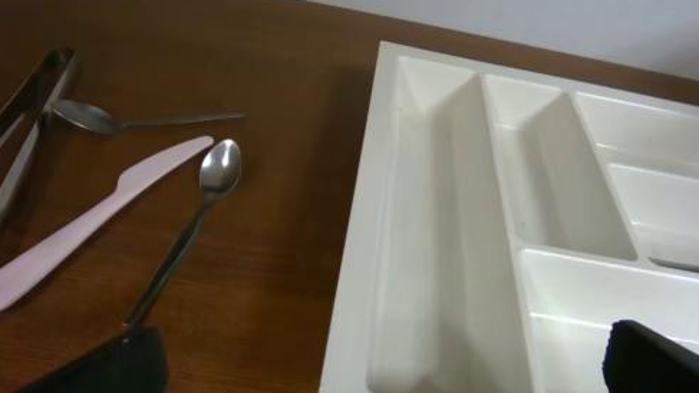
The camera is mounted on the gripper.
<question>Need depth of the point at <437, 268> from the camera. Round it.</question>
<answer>12 inches.</answer>
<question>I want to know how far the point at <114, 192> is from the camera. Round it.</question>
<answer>12 inches.</answer>
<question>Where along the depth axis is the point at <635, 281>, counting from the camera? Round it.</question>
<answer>10 inches.</answer>
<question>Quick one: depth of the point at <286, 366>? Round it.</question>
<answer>9 inches.</answer>
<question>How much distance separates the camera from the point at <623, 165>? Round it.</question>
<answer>13 inches.</answer>
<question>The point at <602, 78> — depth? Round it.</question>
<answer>22 inches.</answer>
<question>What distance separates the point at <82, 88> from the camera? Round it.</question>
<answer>15 inches.</answer>
